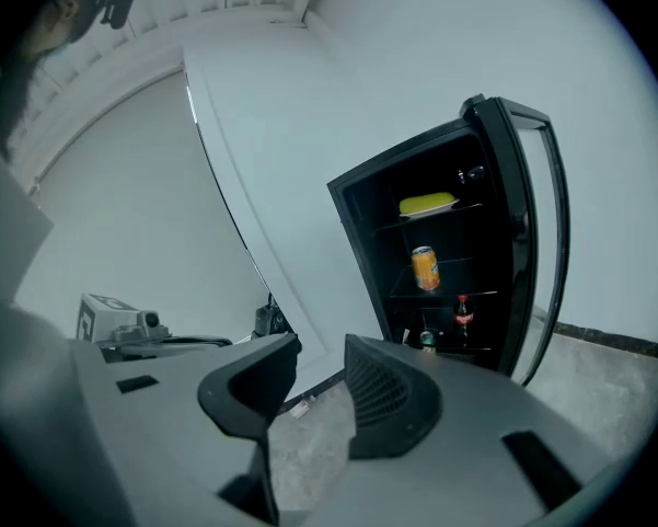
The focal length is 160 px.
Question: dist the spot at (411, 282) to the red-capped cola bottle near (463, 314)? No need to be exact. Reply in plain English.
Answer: roughly 20 cm

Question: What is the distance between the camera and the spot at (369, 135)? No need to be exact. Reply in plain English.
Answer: Approximately 83 cm.

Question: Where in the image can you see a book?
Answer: There isn't a book in this view.

